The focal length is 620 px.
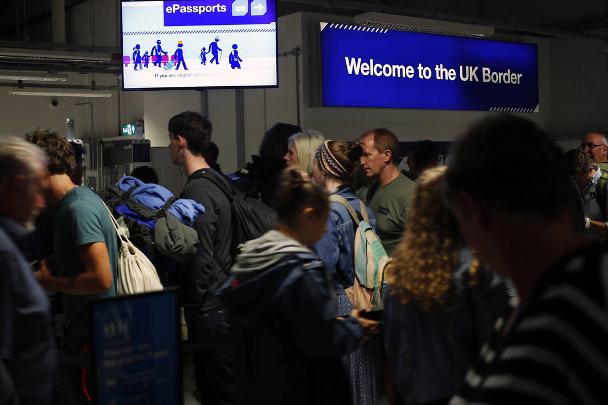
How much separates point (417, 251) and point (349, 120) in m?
7.20

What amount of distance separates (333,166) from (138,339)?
5.50ft

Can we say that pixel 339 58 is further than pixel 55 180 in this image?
Yes

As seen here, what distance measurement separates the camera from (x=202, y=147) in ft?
10.8

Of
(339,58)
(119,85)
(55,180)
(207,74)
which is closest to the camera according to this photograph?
(55,180)

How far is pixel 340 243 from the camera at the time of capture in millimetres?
2967

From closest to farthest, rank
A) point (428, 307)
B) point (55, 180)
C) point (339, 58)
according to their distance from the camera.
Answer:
point (428, 307) < point (55, 180) < point (339, 58)

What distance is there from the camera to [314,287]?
72.9 inches

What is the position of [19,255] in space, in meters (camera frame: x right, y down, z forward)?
(-0.64, 0.12, 1.40)

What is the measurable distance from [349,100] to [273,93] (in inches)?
45.2

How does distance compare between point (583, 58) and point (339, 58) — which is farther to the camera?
point (583, 58)

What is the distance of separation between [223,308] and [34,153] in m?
1.62

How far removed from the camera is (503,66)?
10.2m

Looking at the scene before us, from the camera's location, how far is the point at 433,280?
182 cm

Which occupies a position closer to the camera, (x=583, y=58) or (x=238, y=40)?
(x=238, y=40)

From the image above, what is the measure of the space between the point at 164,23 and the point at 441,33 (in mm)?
4879

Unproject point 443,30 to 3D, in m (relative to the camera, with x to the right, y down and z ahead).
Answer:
(1.84, -2.26, 8.23)

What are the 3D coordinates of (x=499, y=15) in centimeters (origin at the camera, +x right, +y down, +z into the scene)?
(394, -378, 1258)

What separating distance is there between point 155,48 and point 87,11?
12674 mm

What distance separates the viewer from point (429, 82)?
9.34 m

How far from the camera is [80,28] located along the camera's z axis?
17562 mm

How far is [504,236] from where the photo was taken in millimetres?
837

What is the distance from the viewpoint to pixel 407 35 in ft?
29.8
